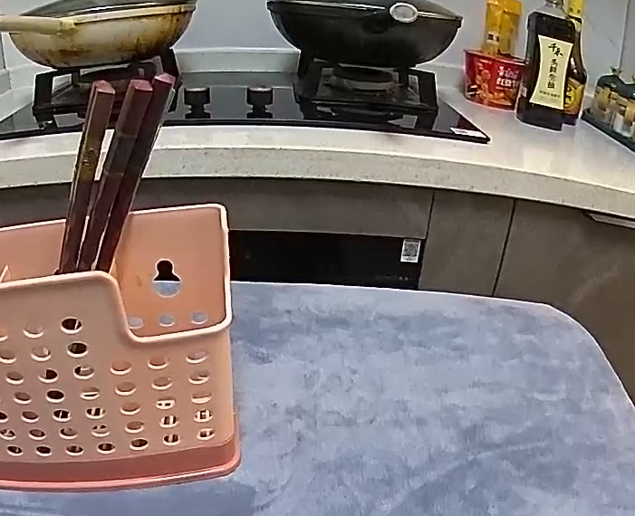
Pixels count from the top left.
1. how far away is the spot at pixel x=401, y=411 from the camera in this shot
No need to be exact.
0.37 m
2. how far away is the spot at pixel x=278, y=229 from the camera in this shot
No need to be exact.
0.74 m
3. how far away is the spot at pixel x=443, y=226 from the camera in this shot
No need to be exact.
0.76 m
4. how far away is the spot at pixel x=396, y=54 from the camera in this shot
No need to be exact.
0.84 m
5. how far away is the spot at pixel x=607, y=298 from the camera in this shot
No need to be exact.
0.82 m
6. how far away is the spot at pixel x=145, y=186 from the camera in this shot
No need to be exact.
0.70 m
